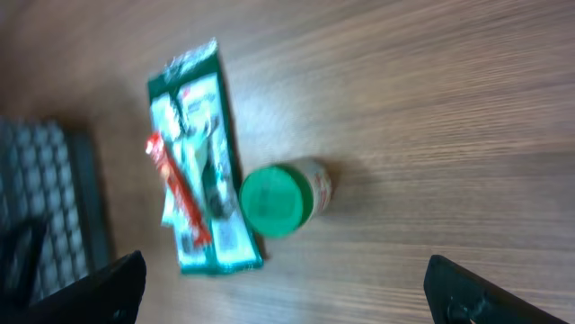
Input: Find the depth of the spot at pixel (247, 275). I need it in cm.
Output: 38.7cm
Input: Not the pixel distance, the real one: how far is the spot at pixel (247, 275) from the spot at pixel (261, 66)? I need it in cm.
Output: 26.9cm
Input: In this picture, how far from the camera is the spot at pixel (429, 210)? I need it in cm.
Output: 28.0cm
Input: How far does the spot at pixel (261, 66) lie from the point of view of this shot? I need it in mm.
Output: 345mm
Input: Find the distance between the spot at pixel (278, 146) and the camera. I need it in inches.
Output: 13.6in
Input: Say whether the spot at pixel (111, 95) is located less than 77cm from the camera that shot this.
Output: yes
